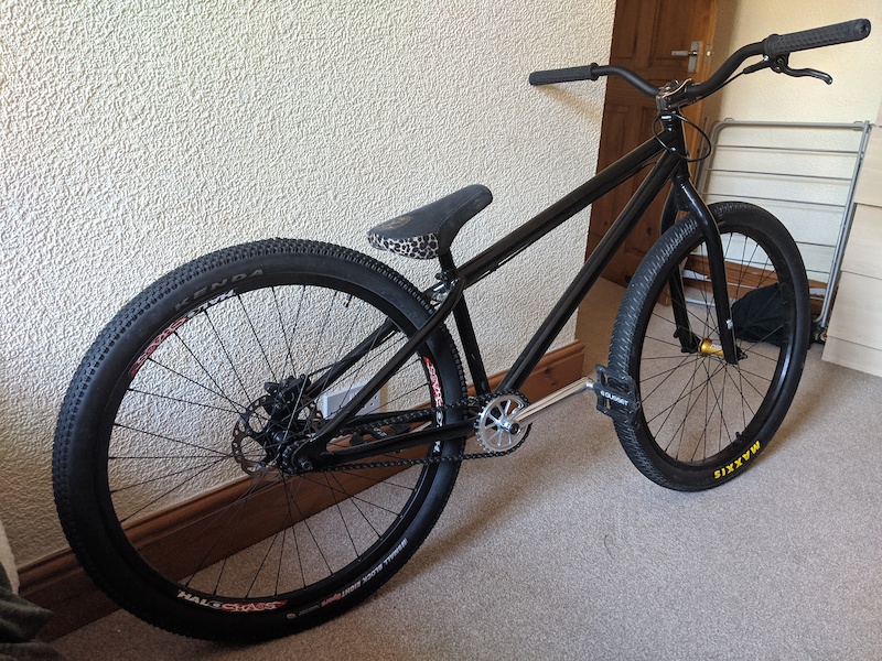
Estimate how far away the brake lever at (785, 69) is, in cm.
116.0
